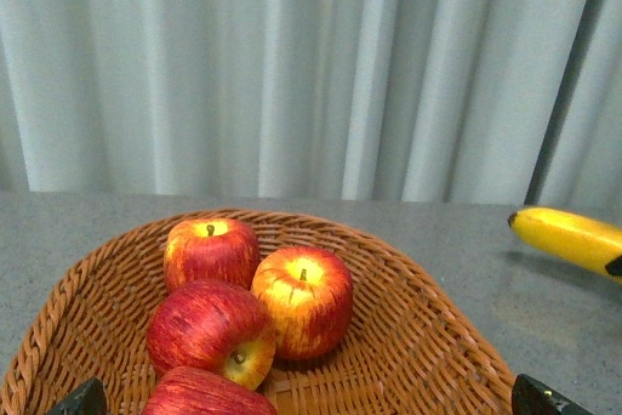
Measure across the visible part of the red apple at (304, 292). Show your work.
Actual size ~ 7.2 cm
Edges: (288, 247), (327, 352)
Apparent size = sqrt((327 - 288)**2 + (352 - 247)**2) = 112 px
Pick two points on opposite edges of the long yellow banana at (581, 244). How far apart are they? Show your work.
Actual size ~ 3.9 cm
Edges: (573, 264), (592, 219)
Apparent size = sqrt((592 - 573)**2 + (264 - 219)**2) = 49 px
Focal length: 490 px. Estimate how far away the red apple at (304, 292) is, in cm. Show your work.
Distance = focal length * actual size / apparent size = 490 * 7.2 / 112 = 31.5 cm
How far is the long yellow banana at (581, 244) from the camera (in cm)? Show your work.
Distance = focal length * actual size / apparent size = 490 * 3.9 / 49 = 39.0 cm
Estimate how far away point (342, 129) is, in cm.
60.4
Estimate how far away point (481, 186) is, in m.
0.634
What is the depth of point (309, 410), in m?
0.288
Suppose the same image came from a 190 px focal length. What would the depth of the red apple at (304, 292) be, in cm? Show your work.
Distance = focal length * actual size / apparent size = 190 * 7.2 / 112 = 12.2 cm
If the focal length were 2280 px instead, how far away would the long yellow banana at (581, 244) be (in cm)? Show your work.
Distance = focal length * actual size / apparent size = 2280 * 3.9 / 49 = 181.5 cm
